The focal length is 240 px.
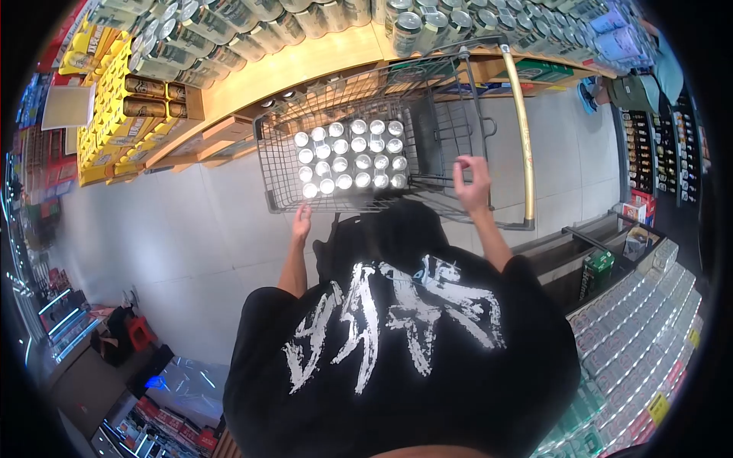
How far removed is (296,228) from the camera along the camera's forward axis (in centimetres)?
68.2

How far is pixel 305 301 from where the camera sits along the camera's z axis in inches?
14.17

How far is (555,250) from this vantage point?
1187 mm

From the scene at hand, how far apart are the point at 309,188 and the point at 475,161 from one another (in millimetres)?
589

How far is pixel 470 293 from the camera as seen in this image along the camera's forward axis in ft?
0.97

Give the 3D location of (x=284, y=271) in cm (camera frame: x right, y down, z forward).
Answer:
(-17.2, 10.3, 52.1)

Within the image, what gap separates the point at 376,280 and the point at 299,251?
12.56 inches

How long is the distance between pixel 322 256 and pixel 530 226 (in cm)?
54.9

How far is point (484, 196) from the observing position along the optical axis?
44.9 centimetres

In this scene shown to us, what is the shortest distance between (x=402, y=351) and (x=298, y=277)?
1.153 feet

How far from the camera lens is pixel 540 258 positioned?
1193 mm

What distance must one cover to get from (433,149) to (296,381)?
27.97 inches

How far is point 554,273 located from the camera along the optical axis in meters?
0.98

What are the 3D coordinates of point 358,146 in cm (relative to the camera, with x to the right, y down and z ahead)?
(0.0, -28.7, 79.2)

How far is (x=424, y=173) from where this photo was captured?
76.7 centimetres

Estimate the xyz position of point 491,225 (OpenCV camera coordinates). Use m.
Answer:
(0.286, -0.004, 0.448)

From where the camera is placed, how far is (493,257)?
418 mm

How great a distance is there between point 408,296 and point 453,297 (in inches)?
2.75
